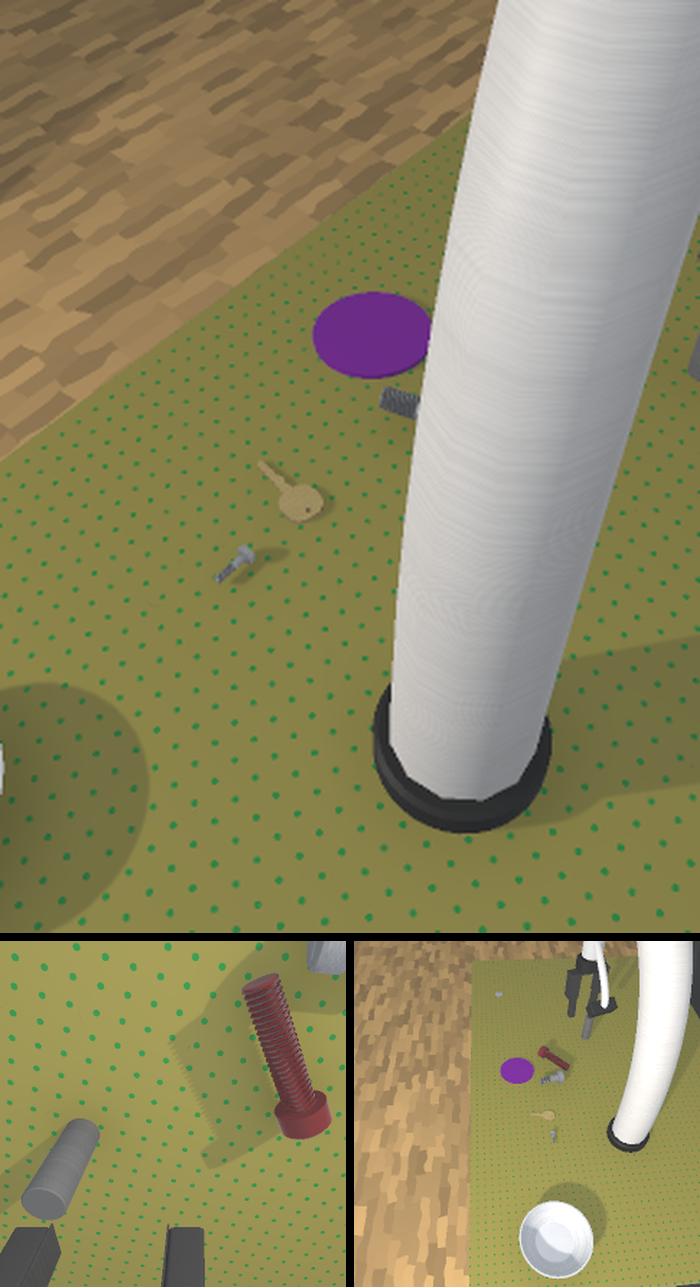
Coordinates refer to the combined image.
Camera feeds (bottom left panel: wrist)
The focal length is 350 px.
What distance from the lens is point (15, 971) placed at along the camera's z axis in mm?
198

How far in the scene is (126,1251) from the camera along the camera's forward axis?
0.299m

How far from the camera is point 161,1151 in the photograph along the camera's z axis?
0.246m

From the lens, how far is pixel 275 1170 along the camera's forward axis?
0.247 metres

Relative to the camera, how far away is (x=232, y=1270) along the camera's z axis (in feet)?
0.993

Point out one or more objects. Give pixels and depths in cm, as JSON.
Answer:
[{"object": "bolt", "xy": [285, 1061], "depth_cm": 18.5}, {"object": "cylinder", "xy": [61, 1171], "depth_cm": 19.0}]

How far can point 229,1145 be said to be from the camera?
0.786ft

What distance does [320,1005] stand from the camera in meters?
0.191

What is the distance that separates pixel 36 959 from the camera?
0.194 meters
